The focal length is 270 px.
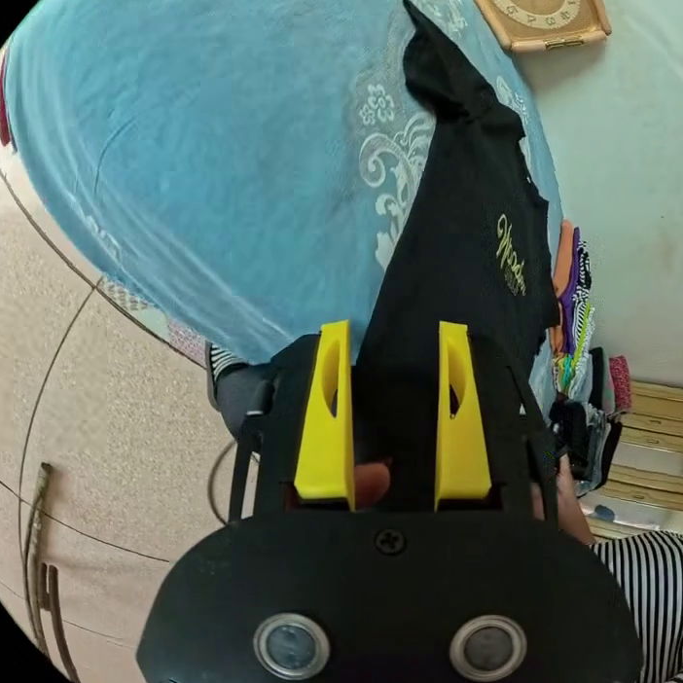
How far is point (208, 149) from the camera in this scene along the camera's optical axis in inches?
5.31

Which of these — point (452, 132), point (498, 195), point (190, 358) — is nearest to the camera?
point (452, 132)

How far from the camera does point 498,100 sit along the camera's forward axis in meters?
0.363

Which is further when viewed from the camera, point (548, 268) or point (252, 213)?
point (548, 268)

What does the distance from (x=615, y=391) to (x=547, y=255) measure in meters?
1.131

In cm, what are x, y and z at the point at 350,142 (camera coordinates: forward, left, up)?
(19.5, -0.1, 16.7)

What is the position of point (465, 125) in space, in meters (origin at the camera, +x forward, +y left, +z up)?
(0.291, -0.165, 0.314)

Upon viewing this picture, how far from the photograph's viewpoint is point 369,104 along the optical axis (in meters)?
0.198

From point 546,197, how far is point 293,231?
885 mm

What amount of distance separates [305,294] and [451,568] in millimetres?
184

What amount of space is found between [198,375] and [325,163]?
0.665 metres

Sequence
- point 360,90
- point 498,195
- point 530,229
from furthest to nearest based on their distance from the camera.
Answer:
point 530,229 > point 498,195 > point 360,90

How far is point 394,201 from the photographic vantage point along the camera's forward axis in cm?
23.7

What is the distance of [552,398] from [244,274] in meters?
1.452

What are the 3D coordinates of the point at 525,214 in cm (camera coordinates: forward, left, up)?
(48.6, -40.9, 29.4)

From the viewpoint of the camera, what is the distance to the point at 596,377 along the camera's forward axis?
1081 millimetres

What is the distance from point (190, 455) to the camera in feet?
2.275

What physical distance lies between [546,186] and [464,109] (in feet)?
2.023

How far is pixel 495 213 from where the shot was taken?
367mm

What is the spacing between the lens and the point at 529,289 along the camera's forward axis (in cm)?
52.6

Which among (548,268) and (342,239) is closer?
(342,239)

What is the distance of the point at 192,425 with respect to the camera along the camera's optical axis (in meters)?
0.692
